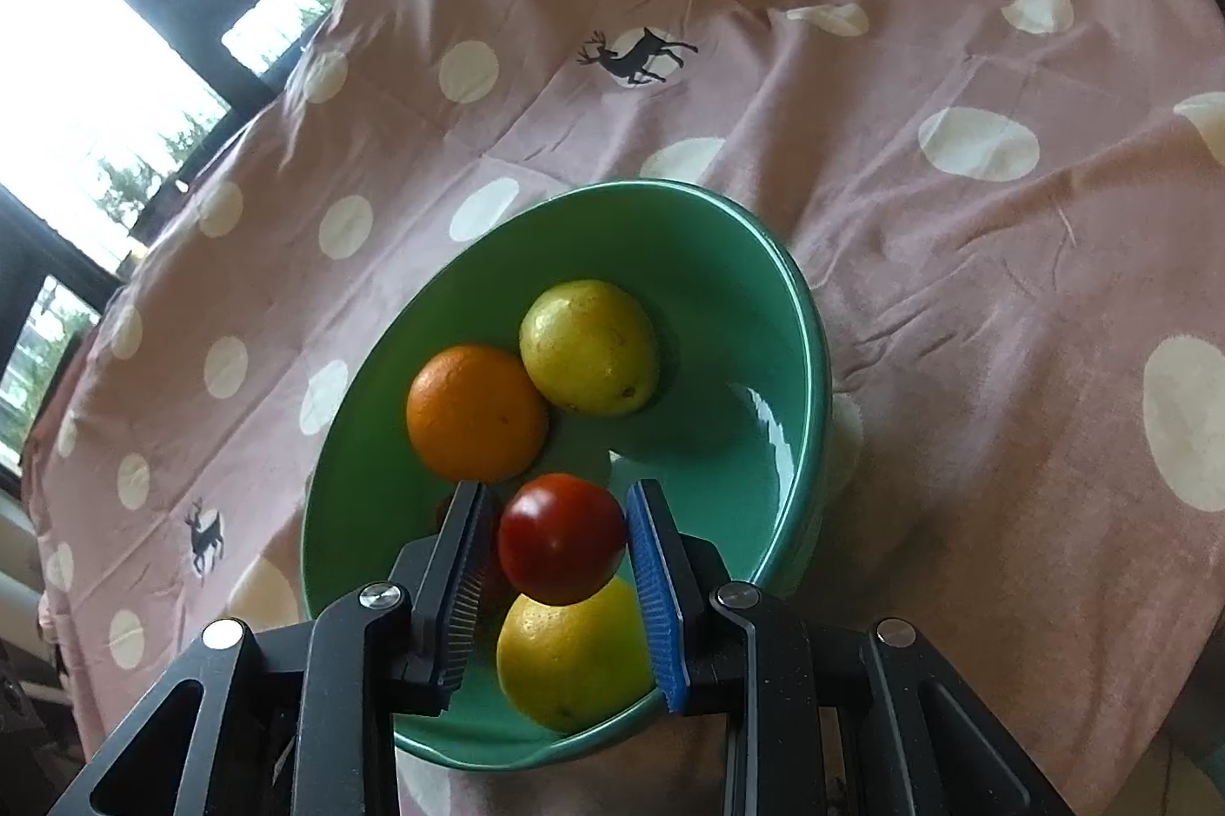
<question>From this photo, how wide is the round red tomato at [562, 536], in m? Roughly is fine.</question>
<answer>Looks like 0.03 metres.</answer>
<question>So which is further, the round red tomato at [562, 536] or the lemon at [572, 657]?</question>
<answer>The lemon.</answer>
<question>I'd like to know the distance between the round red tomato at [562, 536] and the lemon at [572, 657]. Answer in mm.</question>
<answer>Roughly 53 millimetres.</answer>
